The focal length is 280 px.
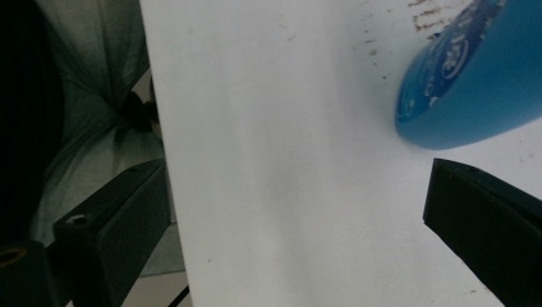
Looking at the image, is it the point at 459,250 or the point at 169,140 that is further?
the point at 169,140

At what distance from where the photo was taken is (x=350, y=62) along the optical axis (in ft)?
0.749

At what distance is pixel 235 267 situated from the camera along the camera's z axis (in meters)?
0.215

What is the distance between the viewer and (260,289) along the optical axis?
8.36 inches

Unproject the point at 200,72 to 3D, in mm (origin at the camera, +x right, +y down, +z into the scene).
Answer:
(-59, -69, 236)

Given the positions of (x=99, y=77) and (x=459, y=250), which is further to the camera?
(x=99, y=77)

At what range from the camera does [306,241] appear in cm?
21.4

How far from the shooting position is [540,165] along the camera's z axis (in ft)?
0.689

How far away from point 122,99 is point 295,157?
1.160ft

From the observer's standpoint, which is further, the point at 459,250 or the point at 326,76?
the point at 326,76

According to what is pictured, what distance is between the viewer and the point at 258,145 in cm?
22.5

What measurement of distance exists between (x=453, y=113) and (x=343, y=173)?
0.089m

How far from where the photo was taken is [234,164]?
0.738 ft

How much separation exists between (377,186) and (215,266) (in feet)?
0.464

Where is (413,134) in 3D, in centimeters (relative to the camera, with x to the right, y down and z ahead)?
(10.2, -1.4, 19.7)

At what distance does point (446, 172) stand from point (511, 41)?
0.072 meters

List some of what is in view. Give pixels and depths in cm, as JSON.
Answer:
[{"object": "bottle", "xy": [474, 83], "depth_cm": 13.1}]

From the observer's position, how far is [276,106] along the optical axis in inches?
8.98
